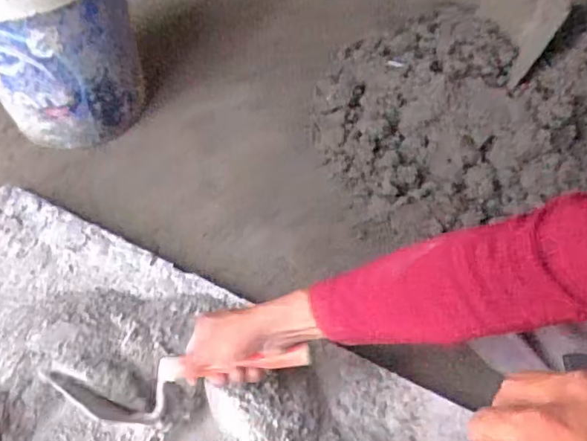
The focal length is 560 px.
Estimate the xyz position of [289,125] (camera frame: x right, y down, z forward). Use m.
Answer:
(-0.010, -0.165, 1.021)

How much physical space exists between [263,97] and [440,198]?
39.5 centimetres

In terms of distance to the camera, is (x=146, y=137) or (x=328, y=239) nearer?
(x=328, y=239)

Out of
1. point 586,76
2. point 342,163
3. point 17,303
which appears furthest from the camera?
point 342,163

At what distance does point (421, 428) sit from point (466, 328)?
0.277 metres

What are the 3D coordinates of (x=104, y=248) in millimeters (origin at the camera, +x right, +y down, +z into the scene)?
(-288, 43, 839)

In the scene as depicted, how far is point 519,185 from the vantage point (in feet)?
2.766

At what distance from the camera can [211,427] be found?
0.660m

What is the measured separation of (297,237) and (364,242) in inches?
4.02

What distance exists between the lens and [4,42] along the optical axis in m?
0.813

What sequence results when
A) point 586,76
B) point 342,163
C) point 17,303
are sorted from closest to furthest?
point 17,303 → point 586,76 → point 342,163

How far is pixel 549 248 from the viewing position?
372 millimetres

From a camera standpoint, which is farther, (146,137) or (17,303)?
(146,137)

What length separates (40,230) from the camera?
0.851 meters

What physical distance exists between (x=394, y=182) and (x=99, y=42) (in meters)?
0.509

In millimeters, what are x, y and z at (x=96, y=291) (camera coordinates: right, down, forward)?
(-285, 103, 789)

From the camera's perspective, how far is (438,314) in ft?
1.463

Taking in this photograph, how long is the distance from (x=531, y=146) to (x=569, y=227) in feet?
1.709

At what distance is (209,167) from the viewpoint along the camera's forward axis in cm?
98.7

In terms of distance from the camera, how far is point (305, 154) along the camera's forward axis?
0.978 metres

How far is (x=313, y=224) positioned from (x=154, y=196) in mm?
272

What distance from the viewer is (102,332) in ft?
2.305
